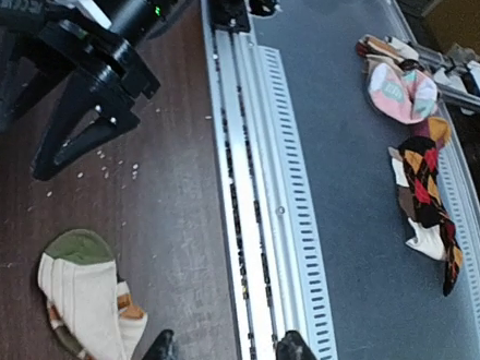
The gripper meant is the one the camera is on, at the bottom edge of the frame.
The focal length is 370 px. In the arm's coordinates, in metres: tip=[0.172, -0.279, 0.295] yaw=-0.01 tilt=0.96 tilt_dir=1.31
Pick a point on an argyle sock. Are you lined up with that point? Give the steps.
Argyle sock: pixel (96, 320)
Spot straight below the gripper: (134, 336)
Error right in the image ≈ -0.037 m
Error up in the image ≈ 0.012 m
Image right, in the arm's axes = (cos(yaw), sin(yaw)) = (cos(-0.01), sin(-0.01)) = (1.000, -0.010)
Image up, in the arm's axes = (-sin(yaw), cos(yaw)) = (0.010, 1.000)
Move = error right × image right + error up × image up = -0.037 × (1.000, -0.010) + 0.012 × (0.010, 1.000) = (-0.037, 0.012) m
New position = tip + move = (0.172, -0.279) + (-0.037, 0.012) = (0.135, -0.267) m
Length of the move = √((-0.037)² + 0.012²) = 0.039 m
Lined up (within 0.02 m)? 0.039 ≥ 0.02, so no
